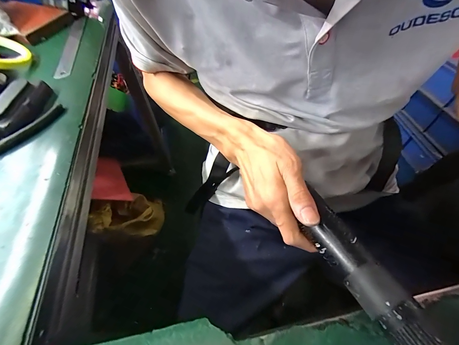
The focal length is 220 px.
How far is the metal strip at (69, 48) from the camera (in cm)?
43.6
